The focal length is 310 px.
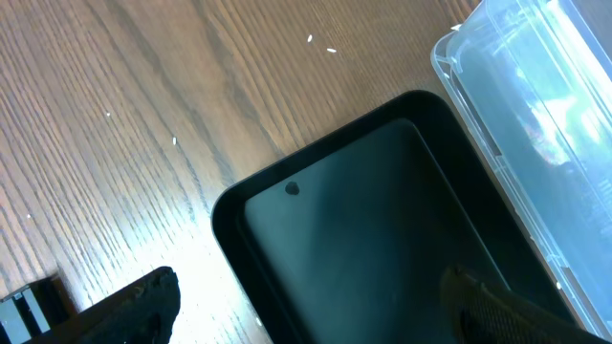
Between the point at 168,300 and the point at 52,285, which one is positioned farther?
the point at 52,285

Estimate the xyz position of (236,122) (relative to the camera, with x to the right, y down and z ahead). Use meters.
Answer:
(-0.058, -0.041, 0.254)

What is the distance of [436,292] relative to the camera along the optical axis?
248mm

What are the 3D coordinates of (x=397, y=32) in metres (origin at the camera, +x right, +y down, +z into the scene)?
(0.078, -0.122, 0.270)

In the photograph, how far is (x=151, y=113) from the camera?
251mm

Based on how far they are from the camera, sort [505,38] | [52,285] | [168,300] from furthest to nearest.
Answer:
[505,38]
[52,285]
[168,300]

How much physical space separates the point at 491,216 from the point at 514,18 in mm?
178

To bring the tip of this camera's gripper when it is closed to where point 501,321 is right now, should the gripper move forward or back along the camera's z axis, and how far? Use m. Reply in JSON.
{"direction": "back", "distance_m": 0.032}

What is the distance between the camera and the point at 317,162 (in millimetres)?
253

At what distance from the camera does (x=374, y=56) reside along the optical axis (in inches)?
10.50

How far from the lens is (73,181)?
0.795 ft

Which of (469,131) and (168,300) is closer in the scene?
(168,300)

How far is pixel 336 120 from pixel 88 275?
0.23m

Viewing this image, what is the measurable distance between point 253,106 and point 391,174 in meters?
0.13

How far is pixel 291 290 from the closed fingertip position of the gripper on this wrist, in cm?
15.8

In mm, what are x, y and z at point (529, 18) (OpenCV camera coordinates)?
(196, -137, 272)

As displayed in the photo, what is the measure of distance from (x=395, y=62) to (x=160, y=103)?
20.0 centimetres

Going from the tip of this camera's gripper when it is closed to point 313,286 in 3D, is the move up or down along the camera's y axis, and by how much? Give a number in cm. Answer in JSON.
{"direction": "down", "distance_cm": 5.5}

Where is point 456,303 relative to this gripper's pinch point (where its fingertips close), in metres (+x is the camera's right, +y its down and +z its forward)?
(0.040, 0.001, -0.013)

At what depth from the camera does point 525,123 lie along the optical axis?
0.26m

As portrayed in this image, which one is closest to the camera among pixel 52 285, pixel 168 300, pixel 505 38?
pixel 168 300

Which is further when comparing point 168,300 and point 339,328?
point 339,328

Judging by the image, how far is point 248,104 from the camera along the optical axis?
25.6cm

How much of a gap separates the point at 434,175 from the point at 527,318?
0.686 feet

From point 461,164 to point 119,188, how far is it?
0.27 m

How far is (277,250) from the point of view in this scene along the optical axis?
24.4cm

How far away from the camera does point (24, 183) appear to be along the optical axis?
0.788 feet
